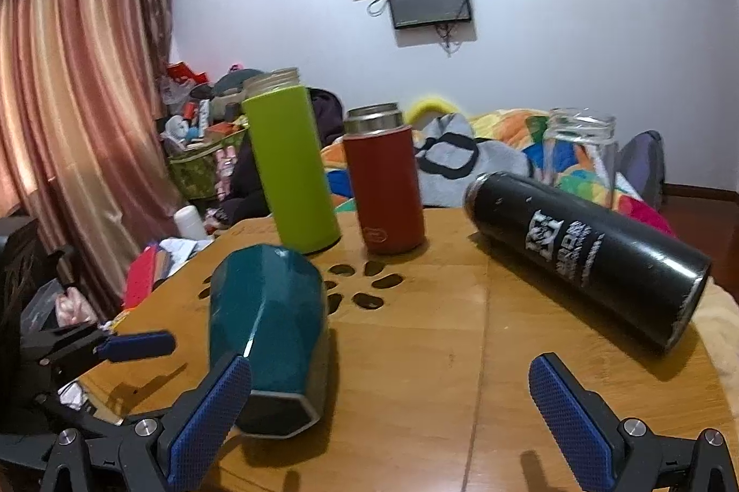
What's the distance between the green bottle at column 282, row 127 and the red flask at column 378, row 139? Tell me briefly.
91 mm or so.
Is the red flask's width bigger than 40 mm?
yes
